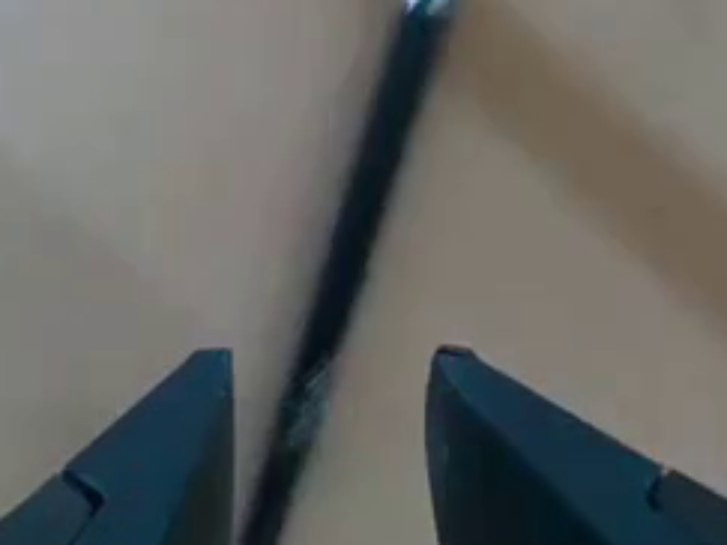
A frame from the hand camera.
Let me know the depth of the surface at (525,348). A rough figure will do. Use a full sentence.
From the viewpoint of this photo, the surface at (525,348) is 0.12 metres away.
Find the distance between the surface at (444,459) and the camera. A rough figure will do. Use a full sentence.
The surface at (444,459) appears at a camera distance of 0.10 metres.
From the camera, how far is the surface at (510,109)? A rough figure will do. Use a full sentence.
The surface at (510,109) sits 0.12 metres from the camera.
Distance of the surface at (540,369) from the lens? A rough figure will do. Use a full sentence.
The camera is separated from the surface at (540,369) by 0.12 metres.
